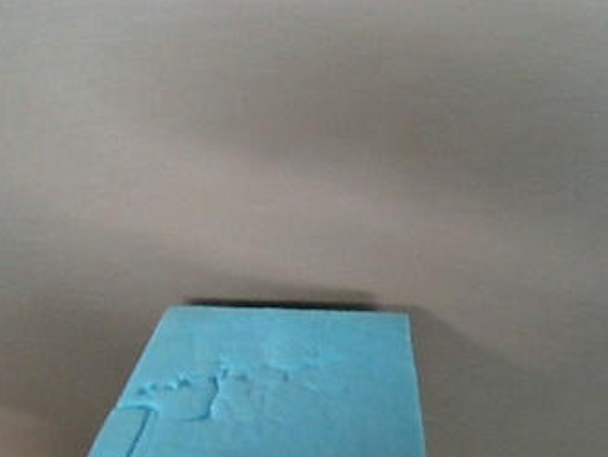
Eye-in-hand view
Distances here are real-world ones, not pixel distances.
Point column 601, row 397 and point column 132, row 136 sit about 14 cm from each other.
Point column 437, row 21 appears at a camera distance of 16 cm.
Point column 440, row 350 lies at roughly 19 cm from the camera.
Between point column 55, row 159 and point column 165, row 439, the lens is nearest to point column 165, row 439.
The depth of point column 450, row 216 is 17 cm.
Relative to the camera, point column 132, row 136 sits at a depth of 17 cm.
